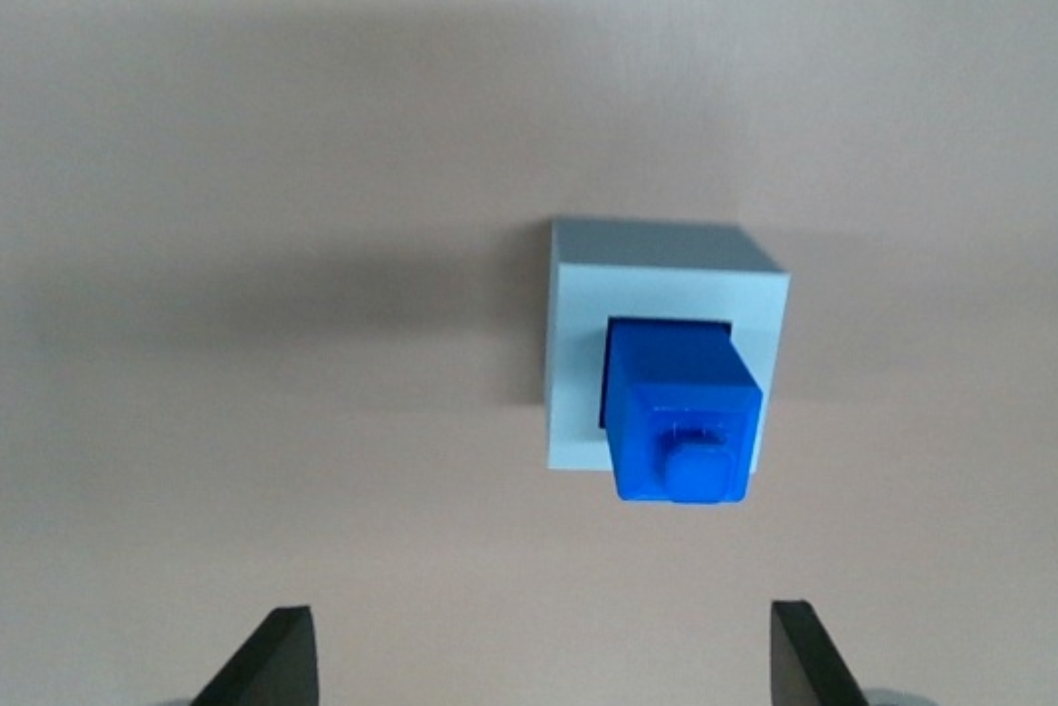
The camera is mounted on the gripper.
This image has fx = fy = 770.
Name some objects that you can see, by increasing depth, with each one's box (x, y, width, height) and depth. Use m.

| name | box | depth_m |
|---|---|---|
| blue plastic block | [604, 319, 159, 186] | 0.248 |
| light blue box | [546, 217, 243, 254] | 0.298 |

